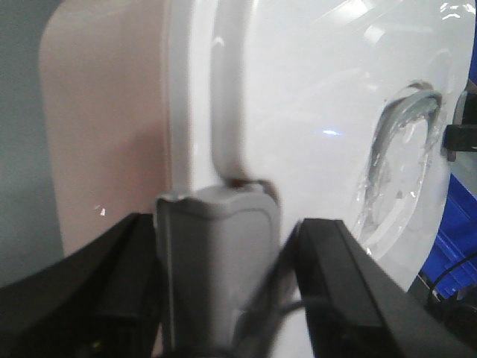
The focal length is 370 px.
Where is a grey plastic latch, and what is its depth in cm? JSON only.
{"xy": [218, 233], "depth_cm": 8.5}
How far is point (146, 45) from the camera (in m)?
0.089
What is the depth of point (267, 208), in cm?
9.7
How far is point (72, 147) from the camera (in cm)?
12.2
